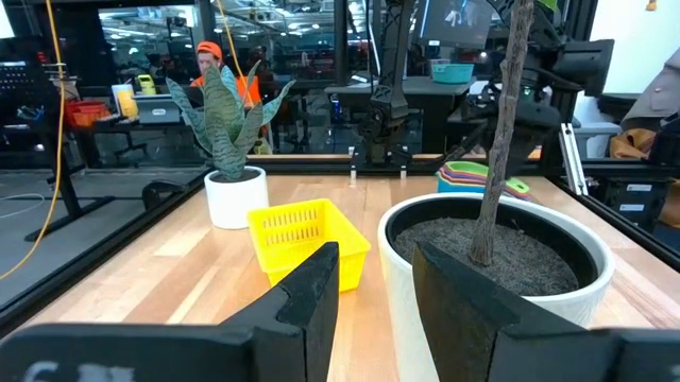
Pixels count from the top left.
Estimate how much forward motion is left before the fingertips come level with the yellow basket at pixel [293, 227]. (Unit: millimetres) 334 mm along the approach axis.
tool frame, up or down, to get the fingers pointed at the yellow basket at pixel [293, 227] It's down.
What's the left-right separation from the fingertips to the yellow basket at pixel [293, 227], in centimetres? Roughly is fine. Should be 8 cm to the left.
